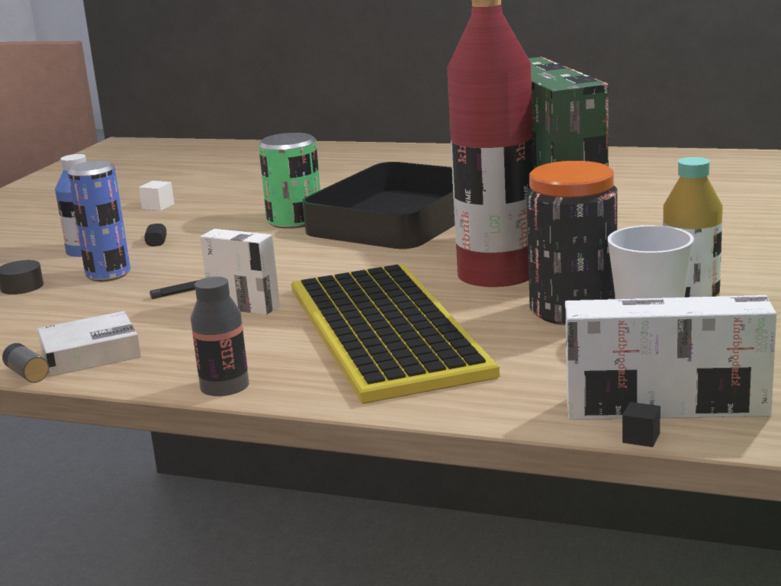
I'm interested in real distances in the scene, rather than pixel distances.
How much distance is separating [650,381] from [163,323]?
1.765 feet

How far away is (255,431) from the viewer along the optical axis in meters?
1.06

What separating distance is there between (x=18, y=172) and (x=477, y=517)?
2872 mm

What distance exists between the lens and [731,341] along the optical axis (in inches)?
37.91

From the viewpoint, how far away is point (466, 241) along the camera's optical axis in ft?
4.26

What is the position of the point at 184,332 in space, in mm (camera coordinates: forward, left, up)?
(1240, 213, -41)

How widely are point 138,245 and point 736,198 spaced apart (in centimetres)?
76.6

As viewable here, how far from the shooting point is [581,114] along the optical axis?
1236 mm

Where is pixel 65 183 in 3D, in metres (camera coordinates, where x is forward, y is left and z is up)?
(1.469, 0.399, 0.134)

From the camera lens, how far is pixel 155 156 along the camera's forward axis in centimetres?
195.7

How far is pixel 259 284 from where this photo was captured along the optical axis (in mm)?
1258

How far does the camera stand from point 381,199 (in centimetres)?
162.8

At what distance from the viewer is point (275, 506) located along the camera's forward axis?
2.21 metres

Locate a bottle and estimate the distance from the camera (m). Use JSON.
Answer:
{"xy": [490, 149], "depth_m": 1.245}

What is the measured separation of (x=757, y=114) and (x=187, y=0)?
922mm

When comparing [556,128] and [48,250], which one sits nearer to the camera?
[556,128]

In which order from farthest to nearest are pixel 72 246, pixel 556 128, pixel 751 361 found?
pixel 72 246, pixel 556 128, pixel 751 361
